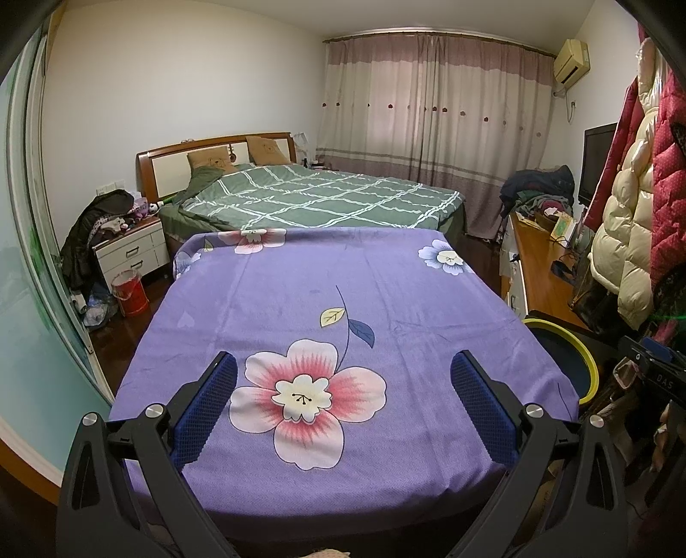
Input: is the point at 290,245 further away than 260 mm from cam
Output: Yes.
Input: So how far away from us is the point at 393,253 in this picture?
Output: It's about 576 mm away.
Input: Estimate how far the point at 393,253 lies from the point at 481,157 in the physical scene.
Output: 2751 mm or so.
